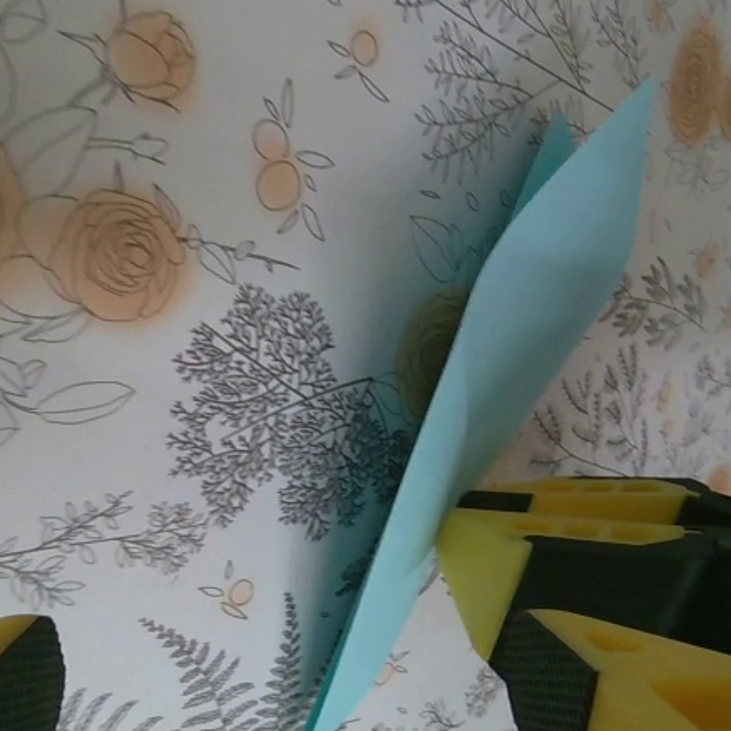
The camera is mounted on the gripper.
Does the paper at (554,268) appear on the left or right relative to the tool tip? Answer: Right
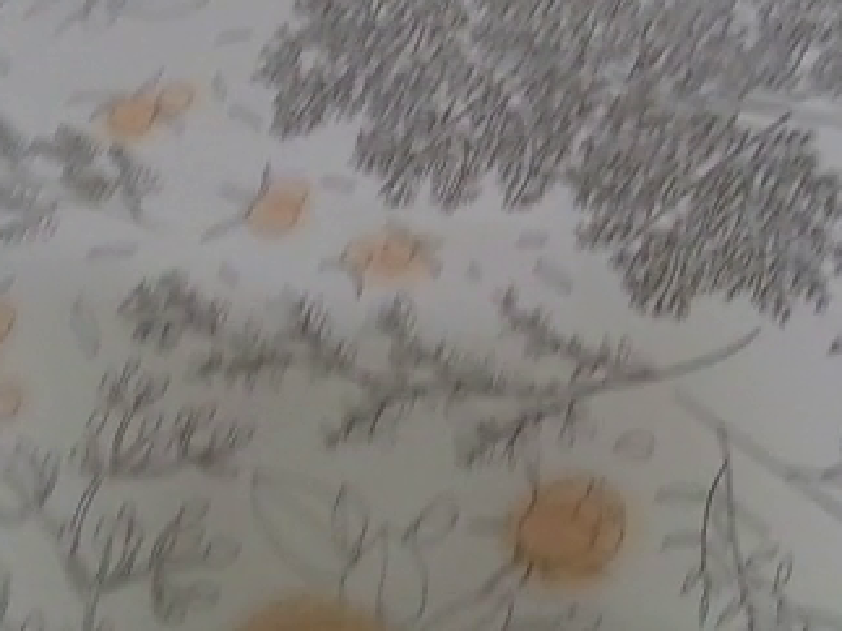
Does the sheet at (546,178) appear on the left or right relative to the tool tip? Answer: Right
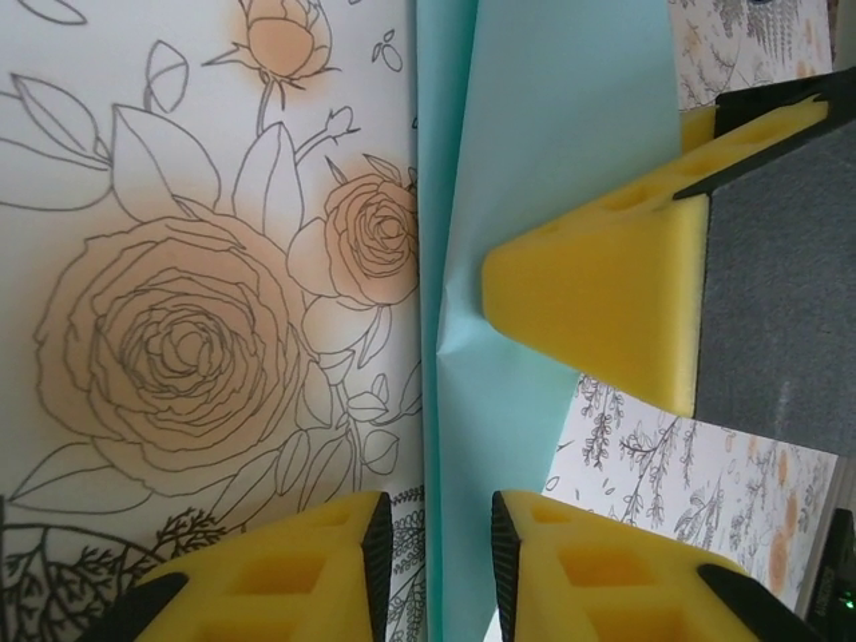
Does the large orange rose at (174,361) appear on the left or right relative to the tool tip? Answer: Left
